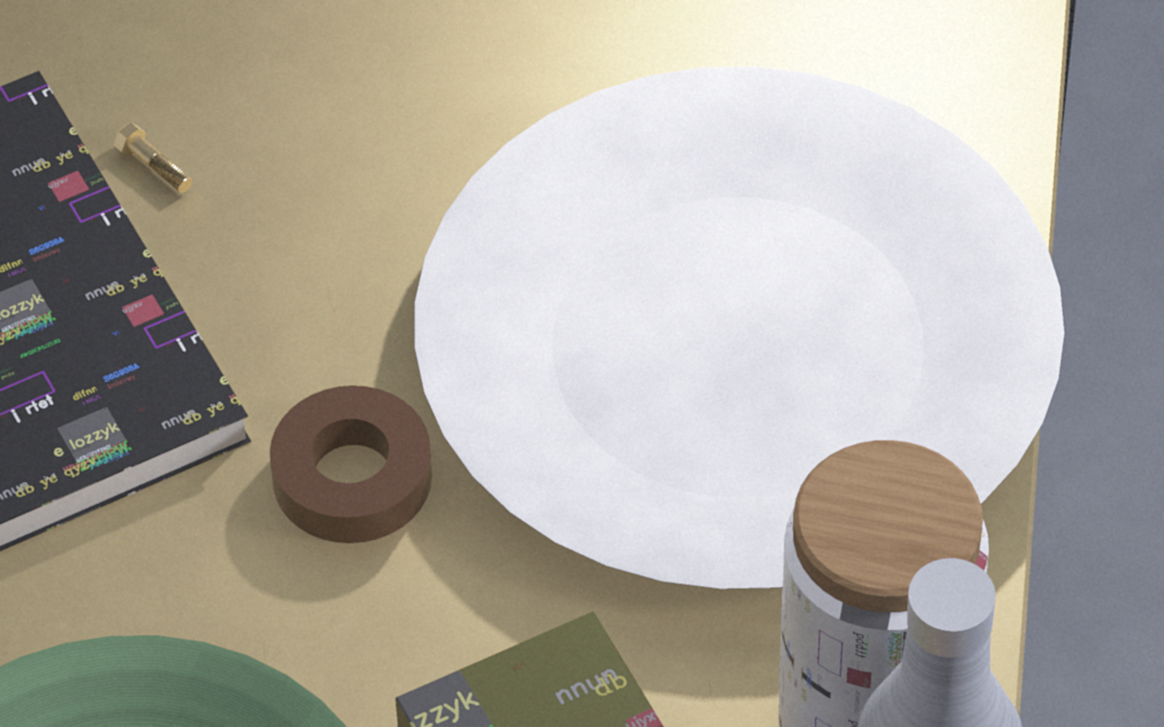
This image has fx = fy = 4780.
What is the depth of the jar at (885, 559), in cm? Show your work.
True span ≈ 9.1 cm
Edge pixels: (881, 682), (889, 440)
Span in the image = sqrt((889 - 881)^2 + (682 - 440)^2) = 242 px
Distance from the camera = focal length * true span / span in the image = 4780 * 9.1 / 242 = 179.7 cm
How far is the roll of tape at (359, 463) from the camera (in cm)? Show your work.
True span ≈ 6.5 cm
Edge pixels: (271, 470), (430, 458)
Span in the image = sqrt((430 - 271)^2 + (470 - 458)^2) = 159 px
Distance from the camera = focal length * true span / span in the image = 4780 * 6.5 / 159 = 195.4 cm
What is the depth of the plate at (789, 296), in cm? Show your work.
True span ≈ 26.8 cm
Edge pixels: (448, 440), (1020, 200)
Span in the image = sqrt((1020 - 448)^2 + (440 - 200)^2) = 620 px
Distance from the camera = focal length * true span / span in the image = 4780 * 26.8 / 620 = 206.6 cm
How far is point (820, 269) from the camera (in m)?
2.020
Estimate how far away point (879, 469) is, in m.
1.778
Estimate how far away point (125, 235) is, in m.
2.018
